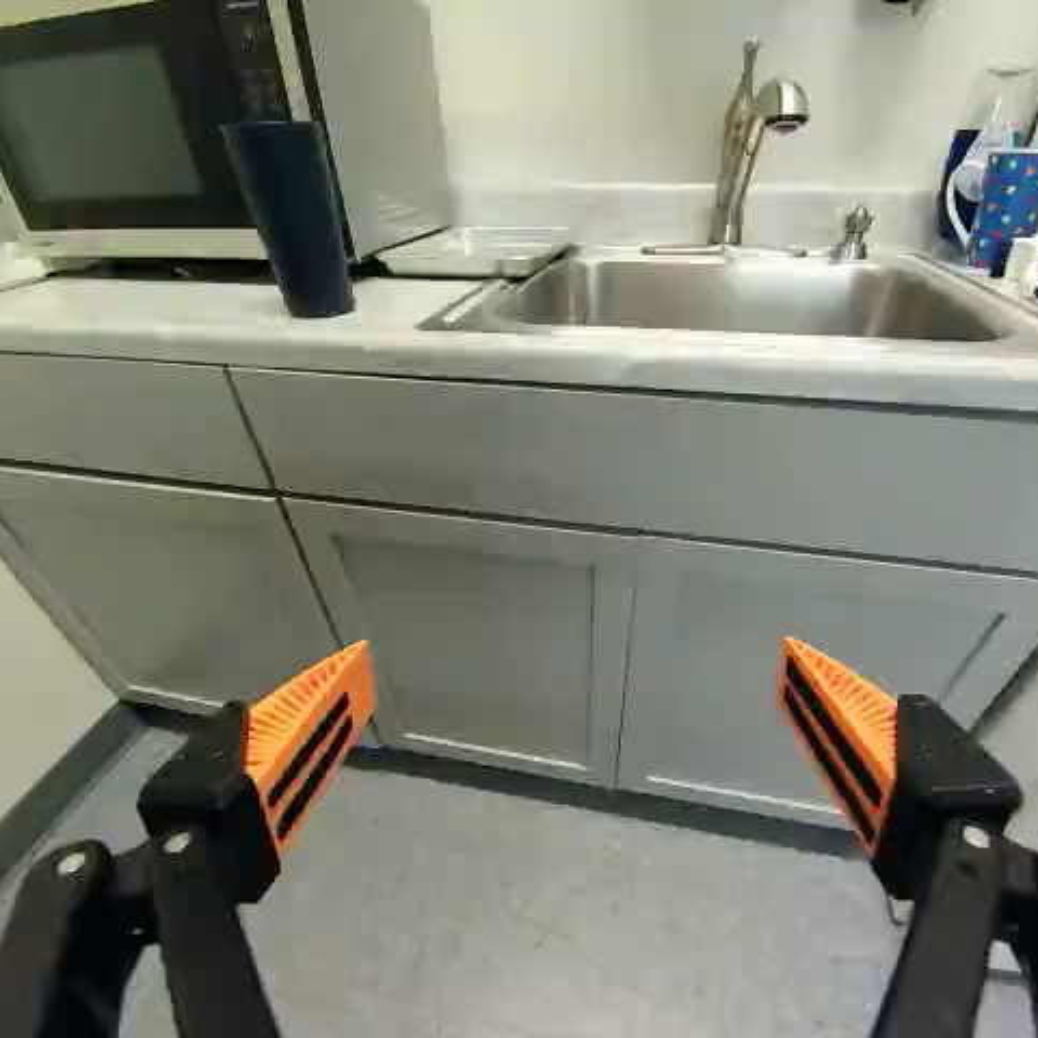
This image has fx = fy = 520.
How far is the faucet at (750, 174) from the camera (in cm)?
69.7
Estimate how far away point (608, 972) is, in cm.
75.8
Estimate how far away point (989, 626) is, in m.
0.566
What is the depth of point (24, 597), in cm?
89.9
